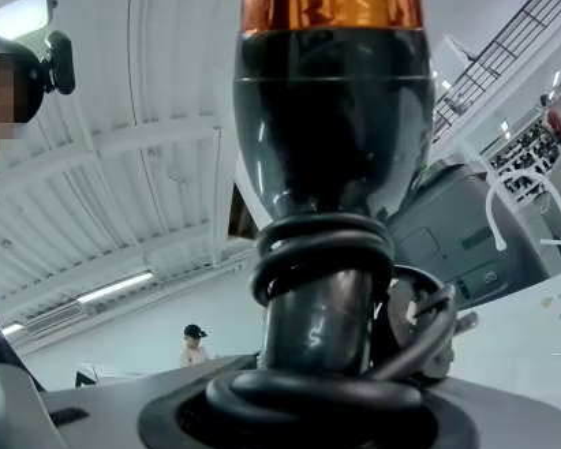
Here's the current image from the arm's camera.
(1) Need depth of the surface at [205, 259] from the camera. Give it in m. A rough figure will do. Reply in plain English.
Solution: About 4.3 m.
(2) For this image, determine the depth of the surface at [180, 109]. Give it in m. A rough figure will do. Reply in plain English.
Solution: That's 1.7 m.
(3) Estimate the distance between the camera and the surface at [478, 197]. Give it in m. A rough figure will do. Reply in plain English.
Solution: I'd say 0.6 m.
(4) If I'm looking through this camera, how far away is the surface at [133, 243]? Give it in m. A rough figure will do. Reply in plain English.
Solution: I'd say 2.8 m.
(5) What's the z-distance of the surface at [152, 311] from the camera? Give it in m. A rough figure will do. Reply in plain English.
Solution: The camera is 3.8 m from the surface at [152, 311].
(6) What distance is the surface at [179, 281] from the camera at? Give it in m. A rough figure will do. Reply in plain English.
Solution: 4.1 m or so.
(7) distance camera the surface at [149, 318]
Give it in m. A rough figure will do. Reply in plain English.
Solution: Somewhere near 3.7 m.
